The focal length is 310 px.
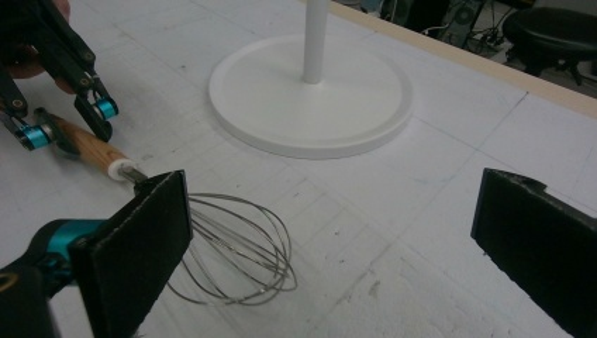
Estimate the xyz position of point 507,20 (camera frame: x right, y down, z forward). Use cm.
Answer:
(70.5, -49.9, 102.2)

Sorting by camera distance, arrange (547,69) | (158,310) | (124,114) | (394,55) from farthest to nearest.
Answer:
(547,69) > (394,55) > (124,114) > (158,310)

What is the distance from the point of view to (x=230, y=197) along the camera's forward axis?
22.3cm

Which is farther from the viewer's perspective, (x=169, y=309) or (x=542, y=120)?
(x=542, y=120)

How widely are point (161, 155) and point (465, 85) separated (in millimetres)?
318

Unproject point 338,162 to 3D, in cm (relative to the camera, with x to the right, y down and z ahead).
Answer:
(3.3, -0.5, 25.0)

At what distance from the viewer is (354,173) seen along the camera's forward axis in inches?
9.54

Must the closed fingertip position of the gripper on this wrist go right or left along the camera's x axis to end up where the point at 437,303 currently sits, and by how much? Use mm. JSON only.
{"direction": "right", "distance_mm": 71}

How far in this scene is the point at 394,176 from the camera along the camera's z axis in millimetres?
241

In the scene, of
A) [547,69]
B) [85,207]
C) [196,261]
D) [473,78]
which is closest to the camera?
[196,261]

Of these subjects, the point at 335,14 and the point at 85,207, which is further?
the point at 335,14

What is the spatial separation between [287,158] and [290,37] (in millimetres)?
200

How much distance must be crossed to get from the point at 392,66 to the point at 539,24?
0.992 meters

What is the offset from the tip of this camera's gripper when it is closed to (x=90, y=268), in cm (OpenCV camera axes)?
(-4.6, 1.1, -5.8)

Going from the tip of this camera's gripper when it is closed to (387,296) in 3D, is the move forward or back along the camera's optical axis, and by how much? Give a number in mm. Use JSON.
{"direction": "forward", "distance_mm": 65}

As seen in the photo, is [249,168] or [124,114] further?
[124,114]

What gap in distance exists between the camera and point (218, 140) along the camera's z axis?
0.871 ft

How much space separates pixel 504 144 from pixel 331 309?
0.216m

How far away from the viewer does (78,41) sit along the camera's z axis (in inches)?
9.21

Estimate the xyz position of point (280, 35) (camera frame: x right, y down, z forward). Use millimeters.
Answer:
(-23, -178, 409)

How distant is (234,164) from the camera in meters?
0.247

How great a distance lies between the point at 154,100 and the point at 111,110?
6.3 centimetres

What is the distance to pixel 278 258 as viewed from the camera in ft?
0.631

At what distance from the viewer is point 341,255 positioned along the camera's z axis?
194 millimetres

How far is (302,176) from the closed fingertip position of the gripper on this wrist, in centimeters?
12.7

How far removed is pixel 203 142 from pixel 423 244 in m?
0.189

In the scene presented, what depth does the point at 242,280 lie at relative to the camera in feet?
0.596
